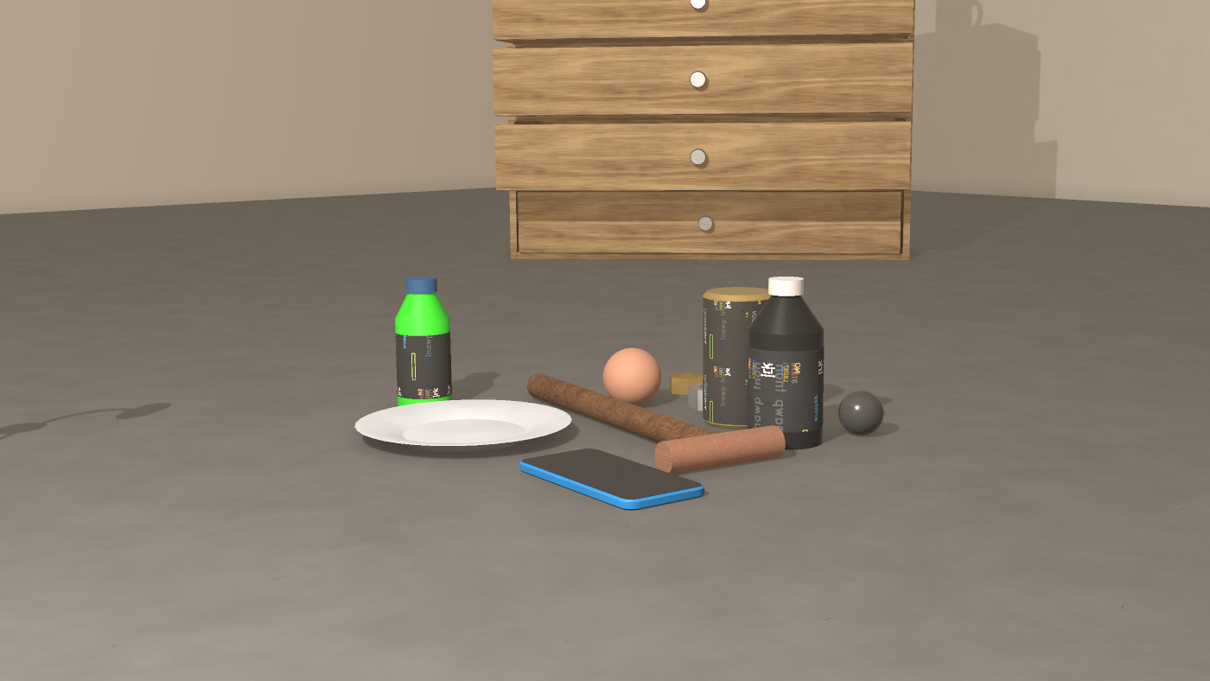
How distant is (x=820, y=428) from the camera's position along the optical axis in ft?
4.206

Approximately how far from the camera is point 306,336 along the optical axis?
189.9cm

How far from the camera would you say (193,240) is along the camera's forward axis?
3210 mm

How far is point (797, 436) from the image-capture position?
49.84 inches

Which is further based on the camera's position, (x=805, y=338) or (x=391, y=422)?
(x=391, y=422)

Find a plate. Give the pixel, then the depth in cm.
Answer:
[463,424], 135.9 cm

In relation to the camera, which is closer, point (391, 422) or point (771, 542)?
point (771, 542)

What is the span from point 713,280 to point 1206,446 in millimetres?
1225

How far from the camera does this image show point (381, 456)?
4.129 feet

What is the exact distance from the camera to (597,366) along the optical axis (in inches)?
65.57

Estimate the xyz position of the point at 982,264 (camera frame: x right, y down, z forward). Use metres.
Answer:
(0.658, -0.132, 2.608)

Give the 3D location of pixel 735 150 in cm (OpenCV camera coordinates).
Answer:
(21.7, -31.6, 249.3)

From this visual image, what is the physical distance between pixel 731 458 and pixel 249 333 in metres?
0.924

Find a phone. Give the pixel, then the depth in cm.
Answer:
(612, 479), 114.4 cm

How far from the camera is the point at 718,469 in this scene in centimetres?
120.3

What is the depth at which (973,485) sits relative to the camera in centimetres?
114.8

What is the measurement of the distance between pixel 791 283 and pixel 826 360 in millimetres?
442

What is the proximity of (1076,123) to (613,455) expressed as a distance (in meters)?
3.244

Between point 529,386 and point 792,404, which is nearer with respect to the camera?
point 792,404
